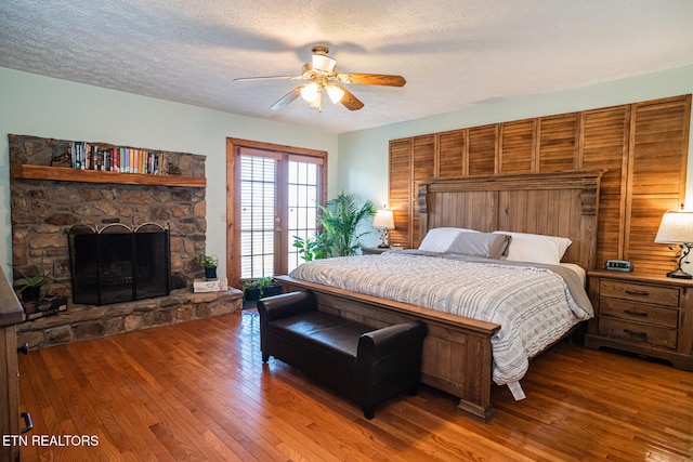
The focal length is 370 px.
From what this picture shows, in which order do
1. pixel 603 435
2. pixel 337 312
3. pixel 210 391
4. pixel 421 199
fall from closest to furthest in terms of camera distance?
pixel 603 435 → pixel 210 391 → pixel 337 312 → pixel 421 199

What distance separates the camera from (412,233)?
17.8 feet

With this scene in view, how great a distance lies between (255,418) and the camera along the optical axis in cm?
236

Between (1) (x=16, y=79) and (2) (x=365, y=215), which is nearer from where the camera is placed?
(1) (x=16, y=79)

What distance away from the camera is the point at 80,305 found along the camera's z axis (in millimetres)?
3941

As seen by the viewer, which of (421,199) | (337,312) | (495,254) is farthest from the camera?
(421,199)

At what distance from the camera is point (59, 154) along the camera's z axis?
3.85 meters

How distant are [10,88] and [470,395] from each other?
16.0 feet

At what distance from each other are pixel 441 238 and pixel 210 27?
3268mm

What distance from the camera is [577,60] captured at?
3.21 metres

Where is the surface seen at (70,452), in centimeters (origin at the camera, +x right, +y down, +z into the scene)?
(-149, 120, 202)

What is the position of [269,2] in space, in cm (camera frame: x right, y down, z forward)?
(-48, -143, 234)

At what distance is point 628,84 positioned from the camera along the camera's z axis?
3641mm

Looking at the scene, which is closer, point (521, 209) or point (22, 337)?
point (22, 337)

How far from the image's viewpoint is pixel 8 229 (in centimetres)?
366

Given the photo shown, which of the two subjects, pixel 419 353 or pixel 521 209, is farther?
pixel 521 209

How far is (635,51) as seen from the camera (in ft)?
9.94

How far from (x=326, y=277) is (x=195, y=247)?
231cm

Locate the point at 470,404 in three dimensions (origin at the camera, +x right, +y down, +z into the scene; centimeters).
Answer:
(79, 111, 238)

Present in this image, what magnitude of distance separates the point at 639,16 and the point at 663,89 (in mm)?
1398

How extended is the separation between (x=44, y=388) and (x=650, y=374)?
4.66 metres

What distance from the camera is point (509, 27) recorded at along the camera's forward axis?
2.62 metres

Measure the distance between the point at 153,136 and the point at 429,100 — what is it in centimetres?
333
